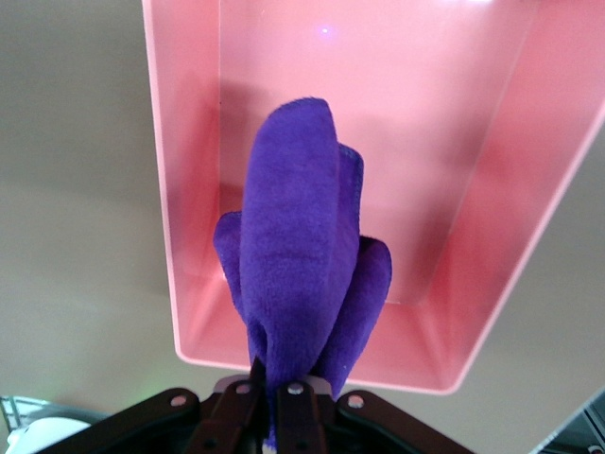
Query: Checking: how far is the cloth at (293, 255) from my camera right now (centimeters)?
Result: Relative to the camera, the cloth at (293, 255) sits at a depth of 14.6cm.
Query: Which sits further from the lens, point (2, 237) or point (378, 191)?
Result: Of point (378, 191) and point (2, 237), the one with the larger depth is point (2, 237).
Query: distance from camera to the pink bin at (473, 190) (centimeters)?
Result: From the look of it, the pink bin at (473, 190) is 31.2cm from the camera.
